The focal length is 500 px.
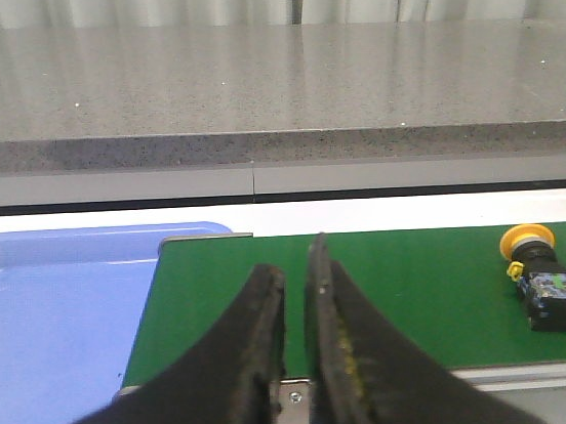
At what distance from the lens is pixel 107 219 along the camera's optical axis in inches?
23.25

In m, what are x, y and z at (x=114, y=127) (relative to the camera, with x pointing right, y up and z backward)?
(-0.194, 0.098, -0.586)

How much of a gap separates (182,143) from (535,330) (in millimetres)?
399

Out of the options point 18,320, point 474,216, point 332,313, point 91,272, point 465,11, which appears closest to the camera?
point 332,313

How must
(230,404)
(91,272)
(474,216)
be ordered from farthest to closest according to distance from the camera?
(474,216), (91,272), (230,404)

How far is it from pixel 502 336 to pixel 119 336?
0.295m

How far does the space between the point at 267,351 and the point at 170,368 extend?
0.023 m

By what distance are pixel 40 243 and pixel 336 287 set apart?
1.550 feet

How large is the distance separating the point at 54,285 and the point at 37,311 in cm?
3.6

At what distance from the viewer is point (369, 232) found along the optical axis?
43.6cm

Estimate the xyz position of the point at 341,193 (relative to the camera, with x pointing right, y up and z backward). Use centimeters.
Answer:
(7.4, 2.4, -62.9)

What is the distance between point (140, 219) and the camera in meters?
0.591

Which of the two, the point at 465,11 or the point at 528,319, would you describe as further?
the point at 465,11

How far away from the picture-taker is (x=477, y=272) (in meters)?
0.388

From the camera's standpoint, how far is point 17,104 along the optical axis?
652 mm

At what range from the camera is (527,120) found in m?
0.590

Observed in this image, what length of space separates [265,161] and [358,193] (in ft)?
0.413

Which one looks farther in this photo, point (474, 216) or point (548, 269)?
point (474, 216)

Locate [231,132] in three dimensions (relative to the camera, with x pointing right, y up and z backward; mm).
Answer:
(-59, 91, -574)

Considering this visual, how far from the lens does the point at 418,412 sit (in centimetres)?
5.8

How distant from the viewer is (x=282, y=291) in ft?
0.374

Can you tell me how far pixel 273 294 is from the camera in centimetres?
10.6

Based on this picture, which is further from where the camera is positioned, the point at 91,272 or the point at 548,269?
the point at 91,272
